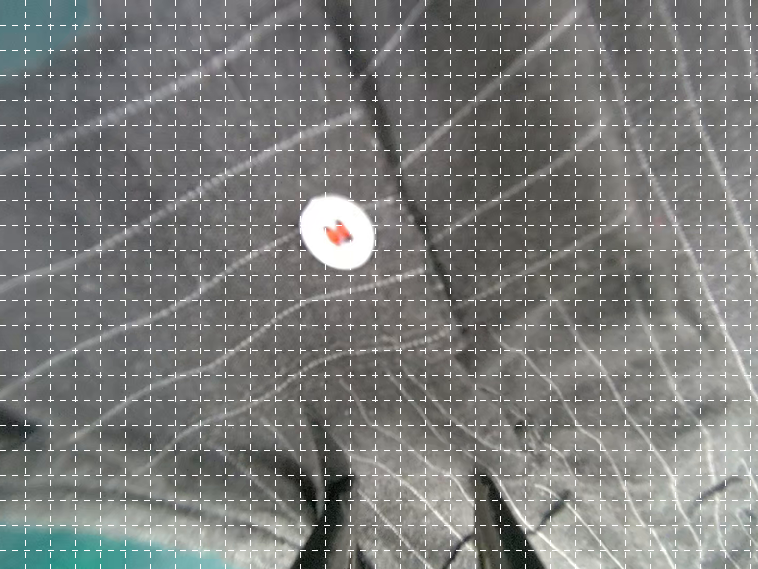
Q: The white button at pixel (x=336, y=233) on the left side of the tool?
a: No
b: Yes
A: b: Yes
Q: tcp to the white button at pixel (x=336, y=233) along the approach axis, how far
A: 0.009 m
